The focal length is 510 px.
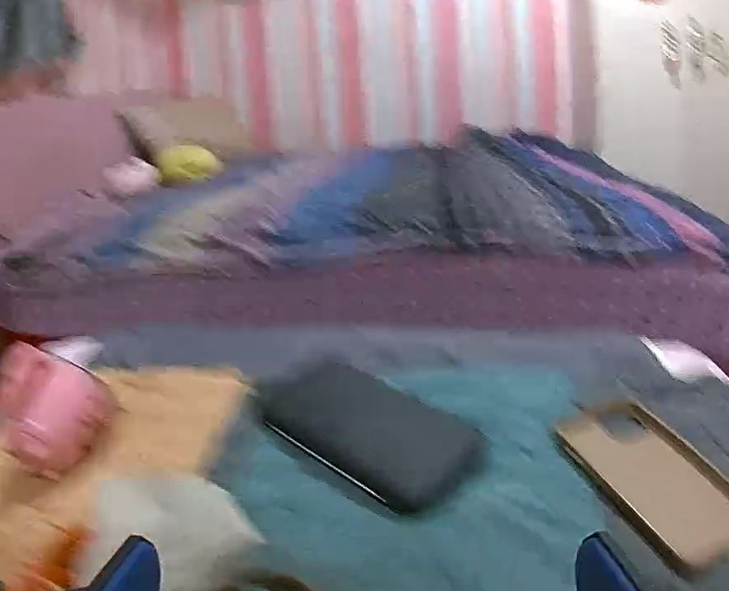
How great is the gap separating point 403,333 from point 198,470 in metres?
0.220

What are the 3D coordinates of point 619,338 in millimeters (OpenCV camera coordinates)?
(231, 32, 421)

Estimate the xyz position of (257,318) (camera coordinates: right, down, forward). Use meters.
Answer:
(-0.199, 0.039, 0.936)

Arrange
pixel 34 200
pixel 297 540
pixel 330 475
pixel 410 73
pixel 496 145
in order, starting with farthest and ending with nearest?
1. pixel 410 73
2. pixel 496 145
3. pixel 34 200
4. pixel 330 475
5. pixel 297 540

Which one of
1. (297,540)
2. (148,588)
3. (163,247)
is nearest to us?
(148,588)

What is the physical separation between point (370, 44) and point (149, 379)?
259.5 cm

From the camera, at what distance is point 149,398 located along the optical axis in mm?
381

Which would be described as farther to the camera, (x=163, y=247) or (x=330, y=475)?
(x=163, y=247)

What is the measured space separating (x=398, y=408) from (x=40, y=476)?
10.55 inches

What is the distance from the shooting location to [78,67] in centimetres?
199.7

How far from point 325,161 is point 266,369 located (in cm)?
159.4

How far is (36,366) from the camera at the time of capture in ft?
0.963

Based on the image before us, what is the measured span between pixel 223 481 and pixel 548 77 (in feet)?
8.964

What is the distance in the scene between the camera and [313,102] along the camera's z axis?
2708mm

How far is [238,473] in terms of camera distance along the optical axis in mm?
305

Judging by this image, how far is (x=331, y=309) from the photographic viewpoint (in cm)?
90.6

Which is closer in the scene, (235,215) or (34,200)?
(235,215)

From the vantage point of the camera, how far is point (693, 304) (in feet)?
2.551

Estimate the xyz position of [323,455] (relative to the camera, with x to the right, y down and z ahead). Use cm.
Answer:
(-2.6, 10.0, 30.7)

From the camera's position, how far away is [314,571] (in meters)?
0.232

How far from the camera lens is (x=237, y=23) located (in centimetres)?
258.5

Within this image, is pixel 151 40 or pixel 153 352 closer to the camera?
pixel 153 352

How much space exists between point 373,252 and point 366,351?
469 mm
